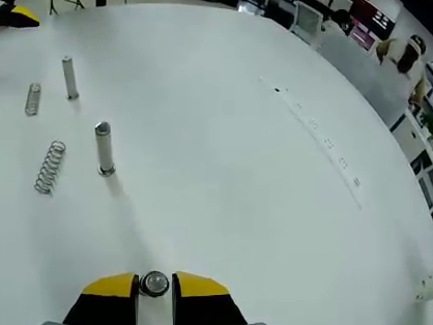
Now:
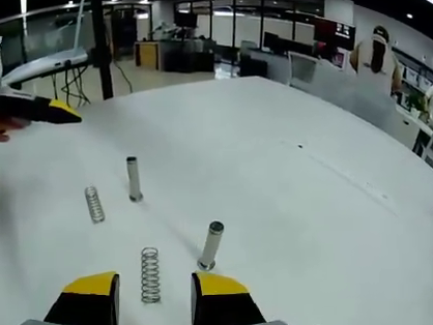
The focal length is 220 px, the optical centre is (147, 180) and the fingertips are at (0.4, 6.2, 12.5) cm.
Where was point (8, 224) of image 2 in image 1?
out of view
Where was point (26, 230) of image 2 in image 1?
out of view
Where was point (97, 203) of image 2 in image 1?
[37, 98]
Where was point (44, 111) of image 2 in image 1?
[7, 17]
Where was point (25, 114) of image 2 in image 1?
out of view
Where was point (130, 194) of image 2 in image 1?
[68, 93]
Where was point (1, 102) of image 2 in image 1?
out of view
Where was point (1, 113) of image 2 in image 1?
out of view
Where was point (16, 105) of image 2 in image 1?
out of view
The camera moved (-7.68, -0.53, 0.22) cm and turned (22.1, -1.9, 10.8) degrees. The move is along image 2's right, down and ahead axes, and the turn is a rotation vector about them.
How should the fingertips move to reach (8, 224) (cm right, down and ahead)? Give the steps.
Match in image 1: out of view, so can't triangulate
Estimated depth ≈ 24.0 cm
Right of the camera ≈ -17.9 cm
Down from the camera ≈ 5.7 cm
From the fingertips = (right, down, depth) − fingertips = (-17.9, 5.7, 24.0) − (0.4, 6.2, 12.5) = (-18.3, -0.5, 11.5) cm
Between the fingers? no
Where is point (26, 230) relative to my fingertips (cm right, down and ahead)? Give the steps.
Match in image 1: out of view, so can't triangulate
Estimated depth ≈ 23.2 cm
Right of the camera ≈ -14.6 cm
Down from the camera ≈ 6.1 cm
From the fingertips = (right, down, depth) − fingertips = (-14.6, 6.1, 23.2) − (0.4, 6.2, 12.5) = (-15.0, -0.1, 10.7) cm
Between the fingers? no
